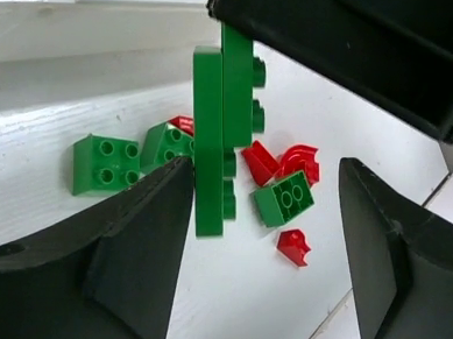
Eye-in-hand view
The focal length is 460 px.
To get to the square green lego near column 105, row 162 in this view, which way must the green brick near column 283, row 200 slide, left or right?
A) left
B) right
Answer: A
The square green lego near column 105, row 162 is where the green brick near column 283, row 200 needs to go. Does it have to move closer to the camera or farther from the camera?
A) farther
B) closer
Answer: B
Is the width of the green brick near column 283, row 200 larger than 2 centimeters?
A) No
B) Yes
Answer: B
